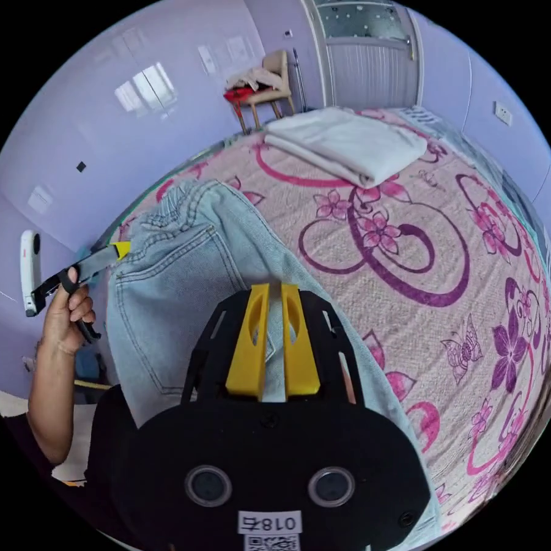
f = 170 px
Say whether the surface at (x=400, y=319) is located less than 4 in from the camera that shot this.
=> No.
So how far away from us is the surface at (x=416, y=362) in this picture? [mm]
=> 134 mm.
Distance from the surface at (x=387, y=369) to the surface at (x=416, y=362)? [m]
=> 0.037 m.
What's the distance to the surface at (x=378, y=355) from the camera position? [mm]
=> 147 mm.
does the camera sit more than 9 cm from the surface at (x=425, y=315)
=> Yes.
